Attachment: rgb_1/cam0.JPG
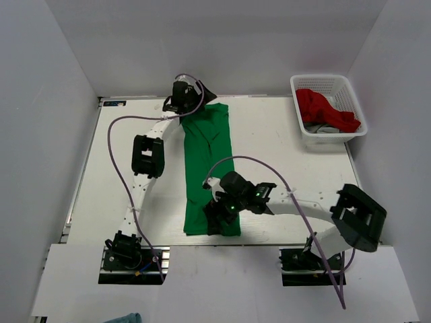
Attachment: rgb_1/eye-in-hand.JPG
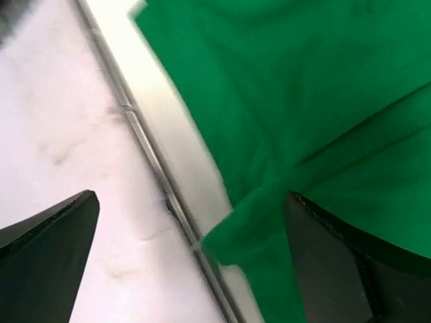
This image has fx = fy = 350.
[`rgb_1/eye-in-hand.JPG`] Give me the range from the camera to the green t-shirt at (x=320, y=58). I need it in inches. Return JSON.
{"value_in": 5.8}
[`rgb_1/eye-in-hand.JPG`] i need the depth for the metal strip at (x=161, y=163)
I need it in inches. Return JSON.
{"value_in": 8.4}
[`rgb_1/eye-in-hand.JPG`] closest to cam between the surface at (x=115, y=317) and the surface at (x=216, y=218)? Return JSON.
{"value": "surface at (x=216, y=218)"}
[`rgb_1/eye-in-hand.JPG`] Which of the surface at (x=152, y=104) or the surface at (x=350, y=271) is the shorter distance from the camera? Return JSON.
{"value": "surface at (x=350, y=271)"}
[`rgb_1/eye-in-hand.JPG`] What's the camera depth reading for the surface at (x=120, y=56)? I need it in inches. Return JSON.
{"value_in": 8.2}
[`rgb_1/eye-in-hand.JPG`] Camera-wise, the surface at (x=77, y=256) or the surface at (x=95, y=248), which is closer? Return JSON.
{"value": "surface at (x=77, y=256)"}
